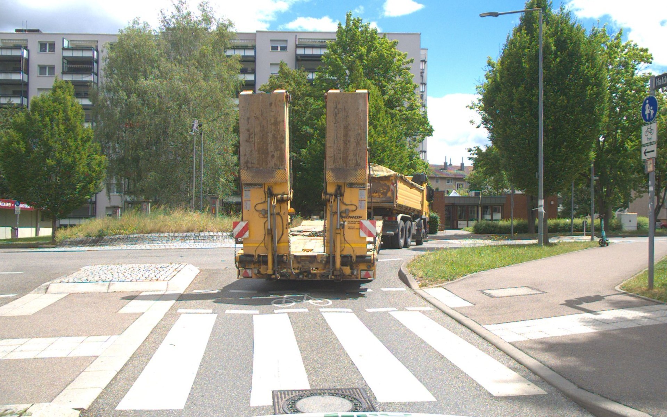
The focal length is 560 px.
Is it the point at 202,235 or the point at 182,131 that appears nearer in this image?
the point at 202,235

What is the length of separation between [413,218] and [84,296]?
59.1ft

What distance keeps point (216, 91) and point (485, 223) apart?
25.7 m

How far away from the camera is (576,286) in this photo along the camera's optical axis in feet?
31.7

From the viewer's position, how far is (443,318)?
7.95 meters

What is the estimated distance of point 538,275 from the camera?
11226mm

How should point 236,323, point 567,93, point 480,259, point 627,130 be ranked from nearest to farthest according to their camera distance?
point 236,323 < point 480,259 < point 567,93 < point 627,130

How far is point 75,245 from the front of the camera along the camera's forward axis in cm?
2299

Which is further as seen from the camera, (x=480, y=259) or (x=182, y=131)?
(x=182, y=131)

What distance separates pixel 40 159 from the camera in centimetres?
3592

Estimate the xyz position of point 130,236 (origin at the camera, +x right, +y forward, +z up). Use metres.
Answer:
(-8.17, 21.94, -1.16)

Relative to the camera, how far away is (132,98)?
49.4m

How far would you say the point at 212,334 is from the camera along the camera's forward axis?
6770 millimetres

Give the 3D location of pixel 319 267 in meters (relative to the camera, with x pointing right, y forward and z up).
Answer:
(-0.35, 10.00, -1.06)

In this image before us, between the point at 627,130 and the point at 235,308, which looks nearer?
the point at 235,308

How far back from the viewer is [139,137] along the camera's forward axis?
146 feet

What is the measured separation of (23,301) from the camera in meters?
9.09

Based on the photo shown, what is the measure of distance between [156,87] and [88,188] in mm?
10082

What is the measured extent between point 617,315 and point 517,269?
5.38 meters

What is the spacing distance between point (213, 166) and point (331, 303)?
124 feet

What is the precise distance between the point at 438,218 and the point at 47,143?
30.5 meters

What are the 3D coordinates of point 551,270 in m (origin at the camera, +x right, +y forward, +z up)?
(4.64, 12.28, -1.36)

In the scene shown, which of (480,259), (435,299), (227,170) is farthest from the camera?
(227,170)
